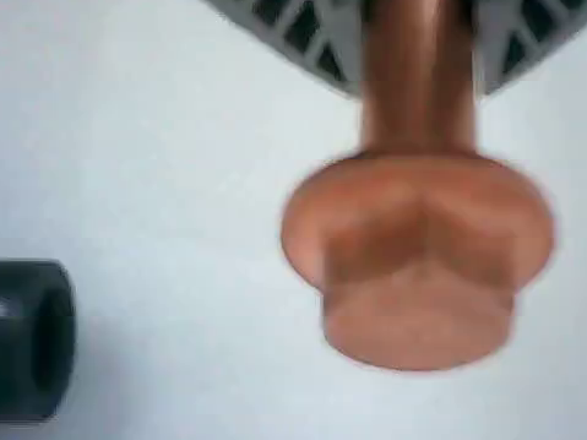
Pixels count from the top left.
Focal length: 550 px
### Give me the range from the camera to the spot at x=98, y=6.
14.9 cm

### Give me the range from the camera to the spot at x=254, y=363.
20.4 cm

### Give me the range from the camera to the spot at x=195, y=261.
18.4 cm

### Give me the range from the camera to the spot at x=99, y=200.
17.3 cm

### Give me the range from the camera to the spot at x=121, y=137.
16.5 cm

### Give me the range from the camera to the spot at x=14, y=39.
15.1 cm

